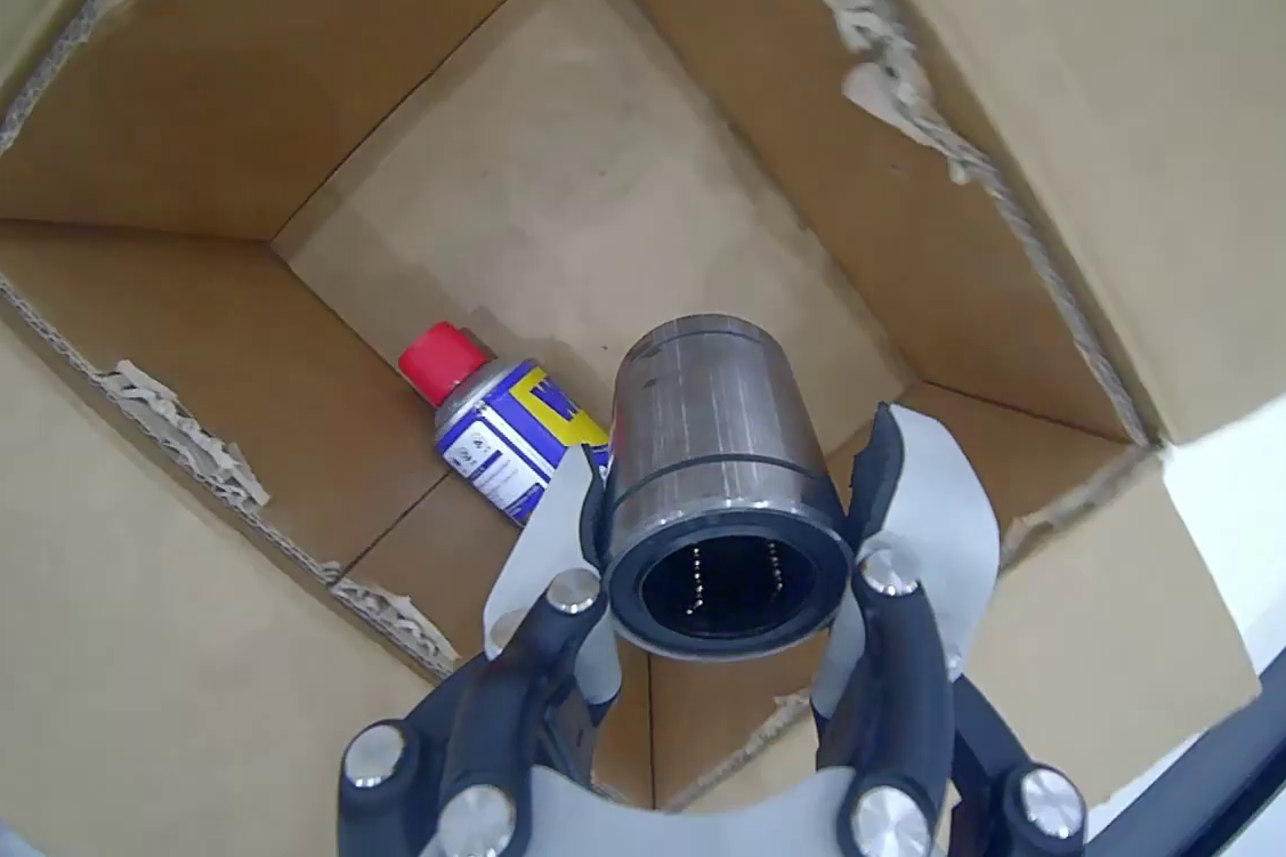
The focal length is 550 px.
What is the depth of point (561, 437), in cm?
26.4
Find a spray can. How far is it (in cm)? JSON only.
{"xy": [499, 420], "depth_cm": 25.1}
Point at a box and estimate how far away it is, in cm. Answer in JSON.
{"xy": [967, 42], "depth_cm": 12.8}
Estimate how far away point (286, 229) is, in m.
0.274
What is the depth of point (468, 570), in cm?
23.5
